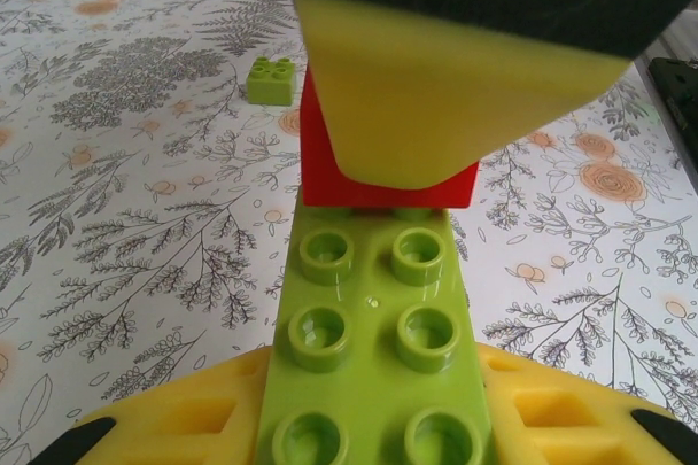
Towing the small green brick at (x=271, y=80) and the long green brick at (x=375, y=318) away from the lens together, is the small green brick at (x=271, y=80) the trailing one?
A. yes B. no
B
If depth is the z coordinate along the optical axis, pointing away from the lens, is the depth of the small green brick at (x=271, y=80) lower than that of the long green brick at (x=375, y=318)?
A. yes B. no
B
